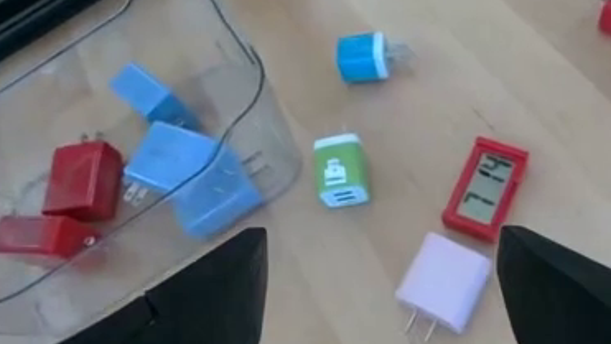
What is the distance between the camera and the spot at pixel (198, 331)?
6.9 cm.
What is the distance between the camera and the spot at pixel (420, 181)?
36.2 cm.
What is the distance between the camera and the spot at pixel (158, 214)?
33.0 cm.
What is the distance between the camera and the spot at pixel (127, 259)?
35.6 cm.
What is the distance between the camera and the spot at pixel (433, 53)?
40.3 cm.
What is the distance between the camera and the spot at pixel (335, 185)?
34.7 cm.
